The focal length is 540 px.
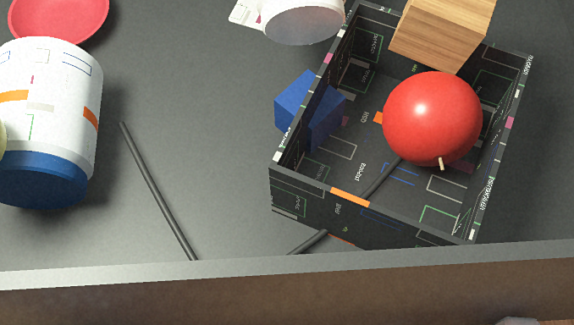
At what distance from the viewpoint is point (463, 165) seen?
44.9 cm

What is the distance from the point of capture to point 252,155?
1.502 feet

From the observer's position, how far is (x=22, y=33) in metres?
0.501

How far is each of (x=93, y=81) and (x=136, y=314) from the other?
21.0 cm

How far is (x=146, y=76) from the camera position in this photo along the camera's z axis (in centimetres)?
49.5

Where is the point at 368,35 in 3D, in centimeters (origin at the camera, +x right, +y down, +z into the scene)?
(6.8, -10.6, 45.5)

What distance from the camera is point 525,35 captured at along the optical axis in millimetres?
513

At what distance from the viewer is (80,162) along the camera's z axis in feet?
1.310

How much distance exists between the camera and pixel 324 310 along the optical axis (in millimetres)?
319

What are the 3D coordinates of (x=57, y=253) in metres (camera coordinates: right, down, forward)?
(-0.178, 0.071, 0.420)

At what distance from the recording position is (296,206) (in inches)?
15.85

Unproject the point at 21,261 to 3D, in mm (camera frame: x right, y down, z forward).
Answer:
(-205, 76, 417)

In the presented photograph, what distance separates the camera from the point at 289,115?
1.413 feet

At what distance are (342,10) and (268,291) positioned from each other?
227 mm
